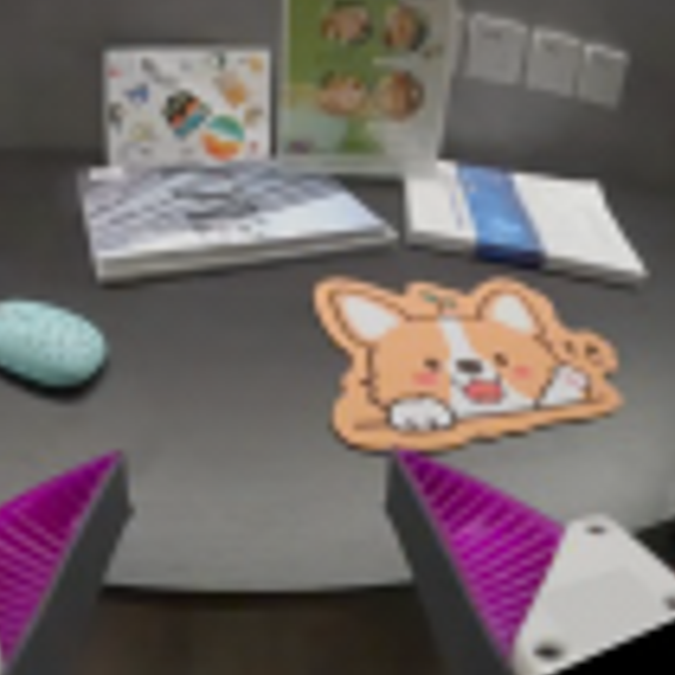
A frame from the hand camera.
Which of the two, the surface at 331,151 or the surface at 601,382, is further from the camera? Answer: surface at 331,151
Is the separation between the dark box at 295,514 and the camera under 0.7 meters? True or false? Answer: Not in the image
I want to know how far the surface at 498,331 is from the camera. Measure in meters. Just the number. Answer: 0.488
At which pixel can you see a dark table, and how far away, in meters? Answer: 202,395, 0.377 meters
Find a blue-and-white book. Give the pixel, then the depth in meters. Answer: 517,215, 0.643 meters
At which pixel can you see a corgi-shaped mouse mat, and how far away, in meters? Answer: 446,356, 0.447 meters
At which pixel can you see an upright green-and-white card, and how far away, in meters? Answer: 369,41, 0.598 meters
